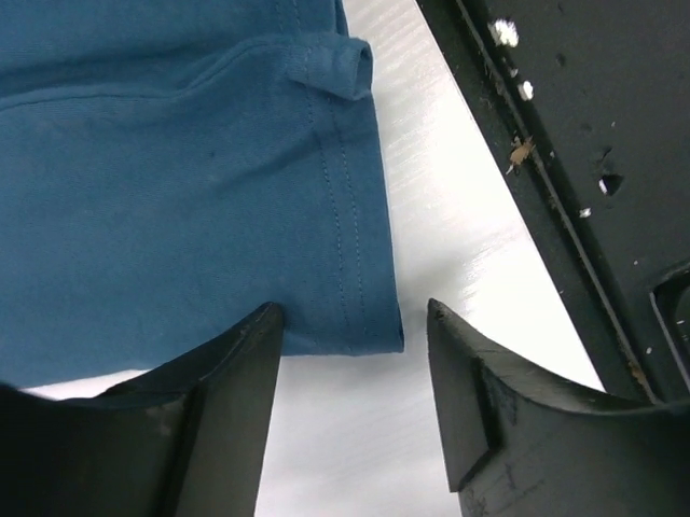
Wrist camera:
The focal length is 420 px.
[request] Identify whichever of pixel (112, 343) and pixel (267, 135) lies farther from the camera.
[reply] pixel (112, 343)
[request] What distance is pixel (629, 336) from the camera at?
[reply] about 0.148 m
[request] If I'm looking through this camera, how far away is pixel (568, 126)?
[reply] about 0.132 m
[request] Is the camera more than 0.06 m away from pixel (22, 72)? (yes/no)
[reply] yes
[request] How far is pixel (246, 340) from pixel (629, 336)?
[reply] about 0.132 m
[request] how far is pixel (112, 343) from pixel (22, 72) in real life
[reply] about 0.096 m
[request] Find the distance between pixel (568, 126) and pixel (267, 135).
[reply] about 0.095 m
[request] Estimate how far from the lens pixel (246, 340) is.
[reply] about 0.106 m
